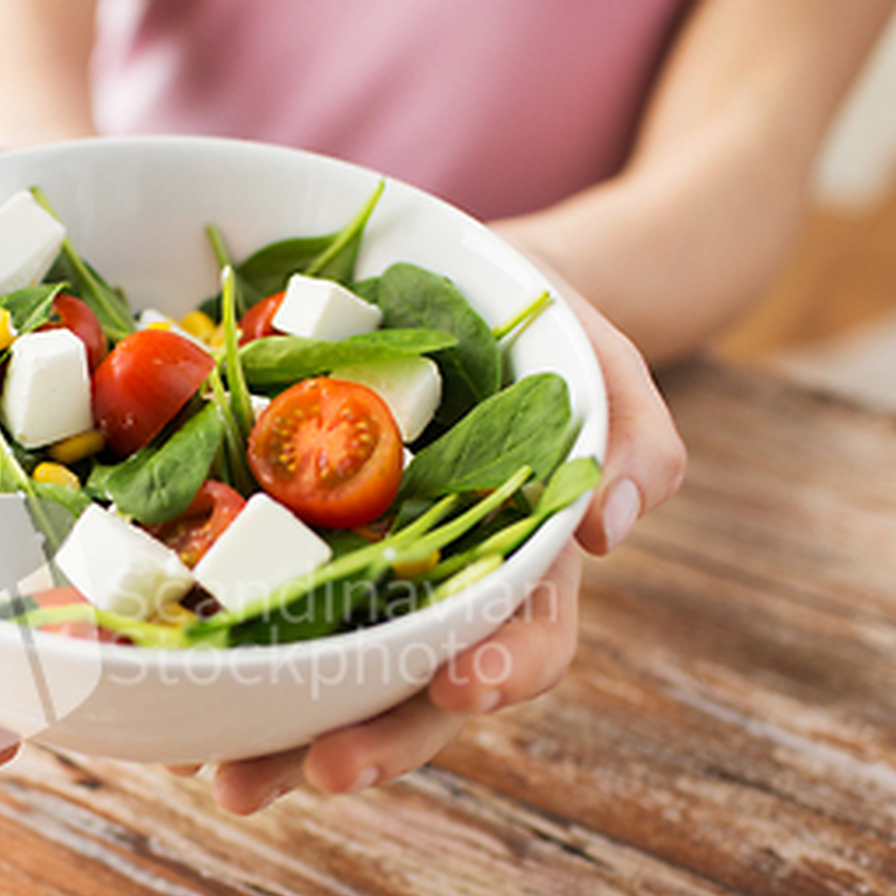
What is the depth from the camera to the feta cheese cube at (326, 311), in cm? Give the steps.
Opposite edges: (281, 302), (381, 322)
Physical size across the view ≈ 2.2 cm
Apparent size = √((381 - 281)² + (322 - 302)²) = 102 px
Focal length ≈ 2390 px
Distance from the camera = focal length × physical size / apparent size = 2390 × 2.2 / 102 = 51.5 cm
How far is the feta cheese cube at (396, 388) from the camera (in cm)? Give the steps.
Opposite edges: (334, 370), (414, 442)
Physical size across the view ≈ 2.3 cm
Apparent size = √((414 - 334)² + (442 - 370)²) = 108 px
Distance from the camera = focal length × physical size / apparent size = 2390 × 2.3 / 108 = 50.9 cm
